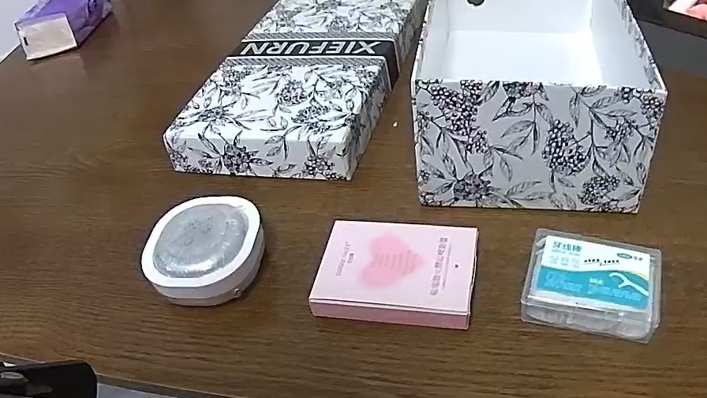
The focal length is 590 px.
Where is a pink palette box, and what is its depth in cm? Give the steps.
Pixel: (409, 274)
Opposite edges: (320, 266), (473, 279)
Apparent size = sqrt((473 - 320)^2 + (279 - 266)^2) = 154 px
Actual size: about 9.0 cm
Distance from the camera = focal length * actual size / apparent size = 590 * 9.0 / 154 = 34.5 cm
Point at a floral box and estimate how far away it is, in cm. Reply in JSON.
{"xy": [524, 28], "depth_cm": 54.8}
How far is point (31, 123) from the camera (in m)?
0.521
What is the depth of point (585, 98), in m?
0.318
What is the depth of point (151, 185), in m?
0.431
